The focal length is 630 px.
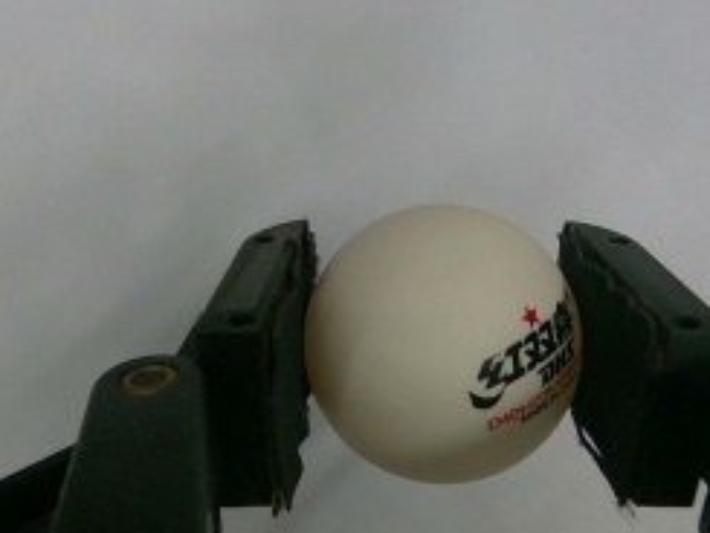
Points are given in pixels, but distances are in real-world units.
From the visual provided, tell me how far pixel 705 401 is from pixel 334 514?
0.11m

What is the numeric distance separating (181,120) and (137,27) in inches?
1.19

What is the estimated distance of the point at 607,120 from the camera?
0.17 metres

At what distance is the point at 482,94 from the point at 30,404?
14.3 centimetres

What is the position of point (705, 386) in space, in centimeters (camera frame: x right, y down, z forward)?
(3.8, 1.3, 6.6)

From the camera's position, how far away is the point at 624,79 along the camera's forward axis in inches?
6.72

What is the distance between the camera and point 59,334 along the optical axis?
6.40 inches

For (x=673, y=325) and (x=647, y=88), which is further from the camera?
(x=647, y=88)

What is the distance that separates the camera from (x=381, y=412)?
73 mm

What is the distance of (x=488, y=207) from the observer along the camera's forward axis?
16.5 centimetres

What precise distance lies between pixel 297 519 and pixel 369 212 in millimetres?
79

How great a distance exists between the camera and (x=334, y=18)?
0.17 m

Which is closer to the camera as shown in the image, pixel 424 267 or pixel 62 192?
pixel 424 267

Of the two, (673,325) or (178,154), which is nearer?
(673,325)

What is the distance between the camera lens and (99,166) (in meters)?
0.17

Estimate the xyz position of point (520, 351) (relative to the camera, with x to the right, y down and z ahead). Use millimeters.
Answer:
(19, 10, 70)

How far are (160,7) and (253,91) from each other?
3.7 cm

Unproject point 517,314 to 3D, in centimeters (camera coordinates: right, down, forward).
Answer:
(1.8, 0.5, 7.1)

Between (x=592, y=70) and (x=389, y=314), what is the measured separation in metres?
0.13

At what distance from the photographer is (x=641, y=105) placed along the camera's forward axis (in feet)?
0.56

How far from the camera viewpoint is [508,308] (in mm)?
71
